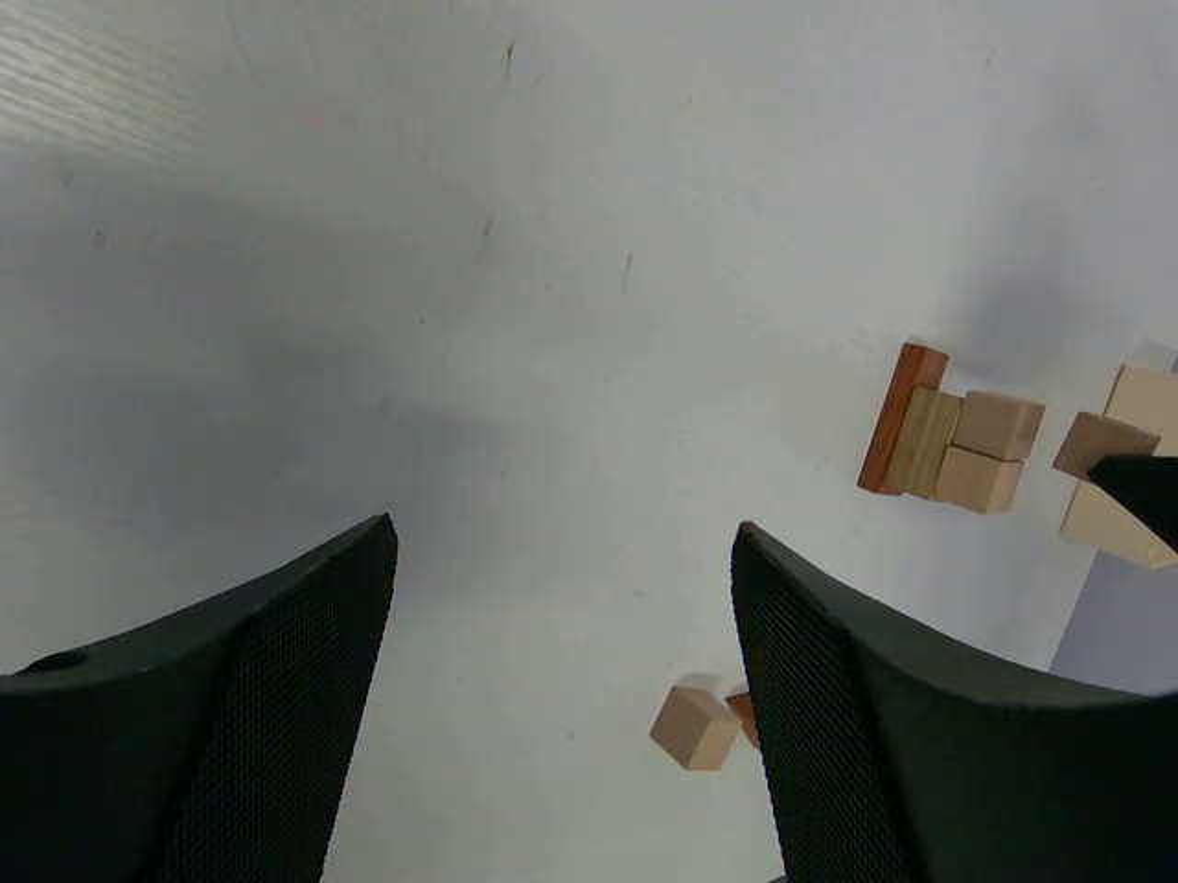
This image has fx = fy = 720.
<question>I'm about to grab the tan cube located at <696, 731>. How wide is it? A rough figure will do.</question>
<answer>4 cm</answer>
